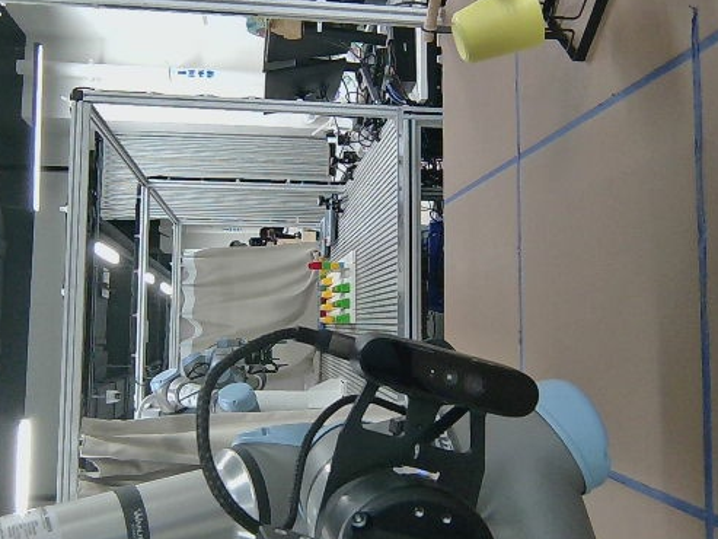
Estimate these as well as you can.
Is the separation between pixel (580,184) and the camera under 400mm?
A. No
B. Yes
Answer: A.
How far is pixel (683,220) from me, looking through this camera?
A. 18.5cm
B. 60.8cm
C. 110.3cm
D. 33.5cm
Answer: B.
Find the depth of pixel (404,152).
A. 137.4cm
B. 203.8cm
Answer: B.
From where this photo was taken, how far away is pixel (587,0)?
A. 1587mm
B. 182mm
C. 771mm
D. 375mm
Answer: C.
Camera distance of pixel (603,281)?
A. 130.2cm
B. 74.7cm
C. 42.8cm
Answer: B.
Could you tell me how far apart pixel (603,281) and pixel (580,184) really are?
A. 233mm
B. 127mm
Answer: B.
